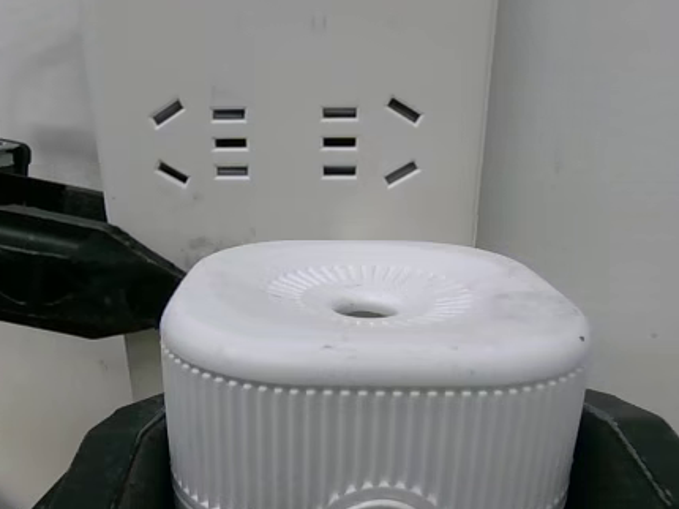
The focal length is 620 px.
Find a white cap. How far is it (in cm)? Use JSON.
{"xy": [375, 397], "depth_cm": 6.7}
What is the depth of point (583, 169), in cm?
14.6
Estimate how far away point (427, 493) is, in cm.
7.1
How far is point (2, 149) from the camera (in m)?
0.179
